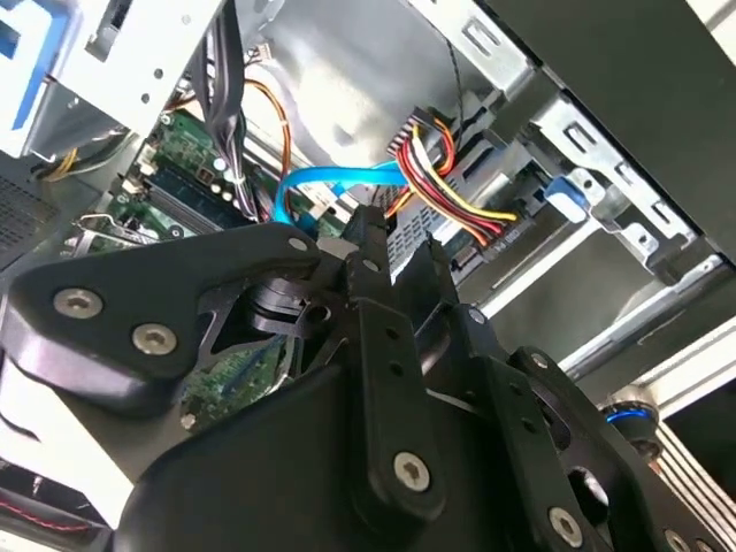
Query: If you stretched a string from point column 142, row 406 straight to point column 51, row 268, how long would it be?
[A] 0.3 centimetres
[B] 1.2 centimetres
[C] 0.6 centimetres
[D] 2.7 centimetres
Result: D
Query: From where this photo was taken, how far away is point column 221, row 424?
[A] 6.5 centimetres
[B] 3.9 centimetres
Result: A
Query: how far is point column 562, row 73 from point column 688, row 186 in real life
[A] 18.7 centimetres
[B] 10.7 centimetres
[C] 32.8 centimetres
[D] 6.1 centimetres
Result: D
